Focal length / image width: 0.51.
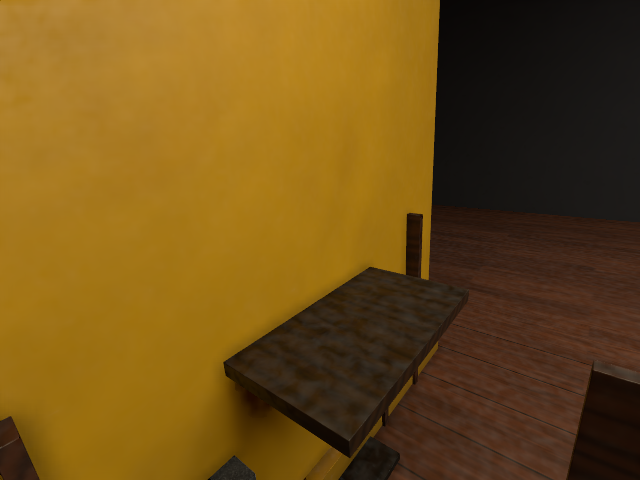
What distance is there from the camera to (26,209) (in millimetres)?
461

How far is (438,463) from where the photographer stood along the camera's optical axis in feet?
4.106

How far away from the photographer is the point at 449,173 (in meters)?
4.905

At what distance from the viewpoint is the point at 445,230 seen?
3.922 m

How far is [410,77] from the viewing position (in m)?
1.261

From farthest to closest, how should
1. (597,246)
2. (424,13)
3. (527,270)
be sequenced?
(597,246) → (527,270) → (424,13)

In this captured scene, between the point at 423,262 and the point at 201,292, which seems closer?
the point at 201,292

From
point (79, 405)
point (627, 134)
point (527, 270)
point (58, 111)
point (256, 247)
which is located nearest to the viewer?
point (58, 111)

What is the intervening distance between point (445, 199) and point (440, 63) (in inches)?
73.99

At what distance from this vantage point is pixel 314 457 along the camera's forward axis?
44.79 inches

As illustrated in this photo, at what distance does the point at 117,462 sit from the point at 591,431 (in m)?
0.806

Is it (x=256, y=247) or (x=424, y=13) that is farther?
(x=424, y=13)

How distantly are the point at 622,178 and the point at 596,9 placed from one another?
5.921ft

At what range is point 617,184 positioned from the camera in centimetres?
377.3

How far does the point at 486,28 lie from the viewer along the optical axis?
13.558ft

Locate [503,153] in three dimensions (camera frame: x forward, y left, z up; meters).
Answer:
(4.396, -2.412, 1.137)

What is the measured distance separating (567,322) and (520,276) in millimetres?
669

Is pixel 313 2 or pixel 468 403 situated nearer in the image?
pixel 313 2

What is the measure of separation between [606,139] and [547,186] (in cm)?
73.2

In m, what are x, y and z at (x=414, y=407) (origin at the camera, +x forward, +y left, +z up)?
(1.505, -0.425, -0.754)

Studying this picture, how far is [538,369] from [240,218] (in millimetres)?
1729

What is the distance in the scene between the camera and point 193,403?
2.371ft

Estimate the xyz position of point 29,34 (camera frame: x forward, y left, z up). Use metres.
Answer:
(0.437, 0.380, 0.269)
